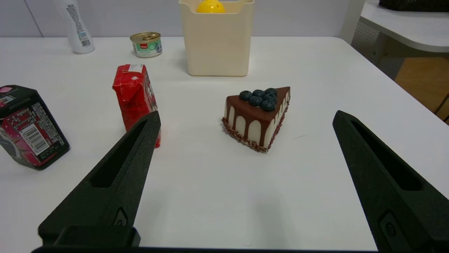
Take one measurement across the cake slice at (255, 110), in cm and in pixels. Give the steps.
Actual size ~ 6.9 cm
Edge pixels: (248, 145), (260, 89)
Apparent size = sqrt((260 - 248)**2 + (145 - 89)**2) = 57 px
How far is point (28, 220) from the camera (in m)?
0.204
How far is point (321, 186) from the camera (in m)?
0.233
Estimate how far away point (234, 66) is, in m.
0.405
